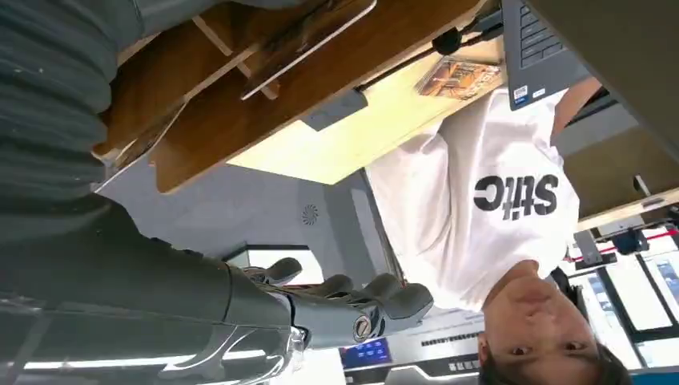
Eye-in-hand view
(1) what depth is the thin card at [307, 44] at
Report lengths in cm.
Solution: About 11.3cm
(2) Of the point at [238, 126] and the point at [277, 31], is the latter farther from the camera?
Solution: No
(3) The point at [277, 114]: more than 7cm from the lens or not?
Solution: Yes
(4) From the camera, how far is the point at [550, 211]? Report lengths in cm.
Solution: About 60.7cm
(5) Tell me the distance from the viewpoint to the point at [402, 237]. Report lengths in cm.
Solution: About 57.1cm
